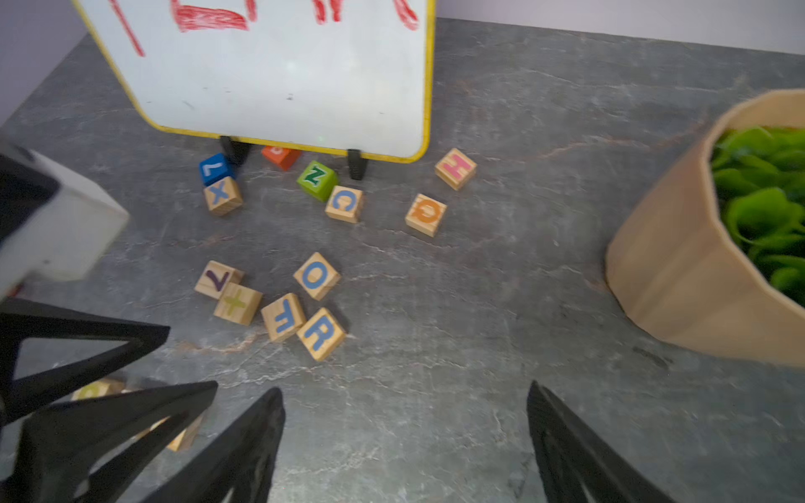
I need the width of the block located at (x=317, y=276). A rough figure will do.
About 3 cm.
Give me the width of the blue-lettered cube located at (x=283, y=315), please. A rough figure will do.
About 4 cm.
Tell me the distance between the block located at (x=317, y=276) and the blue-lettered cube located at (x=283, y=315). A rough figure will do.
About 4 cm.
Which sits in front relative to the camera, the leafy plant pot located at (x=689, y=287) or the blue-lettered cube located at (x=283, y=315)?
The leafy plant pot.
